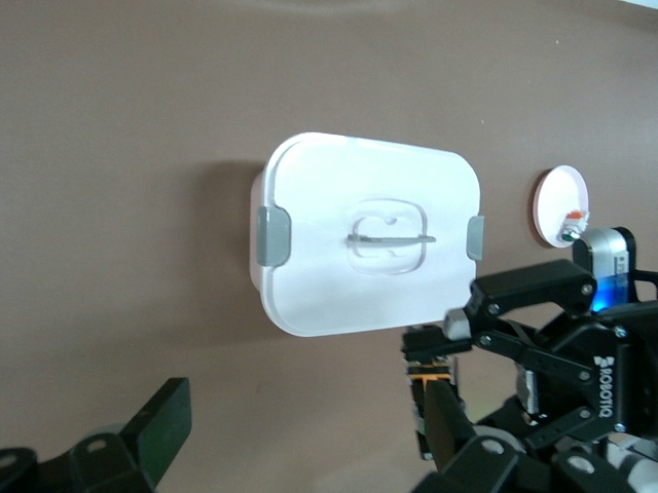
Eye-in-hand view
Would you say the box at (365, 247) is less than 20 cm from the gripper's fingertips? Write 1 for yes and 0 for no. 0
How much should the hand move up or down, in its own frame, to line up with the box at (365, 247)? up: 3.8 cm
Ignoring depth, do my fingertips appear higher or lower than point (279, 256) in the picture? lower
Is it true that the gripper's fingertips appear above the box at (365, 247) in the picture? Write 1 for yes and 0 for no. 0
